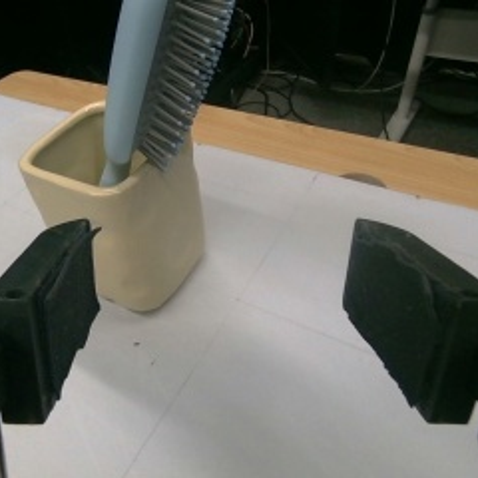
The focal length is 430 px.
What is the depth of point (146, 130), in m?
0.21
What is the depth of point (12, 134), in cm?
48.6
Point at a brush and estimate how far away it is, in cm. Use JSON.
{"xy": [170, 30], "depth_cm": 18.3}
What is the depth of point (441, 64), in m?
1.72
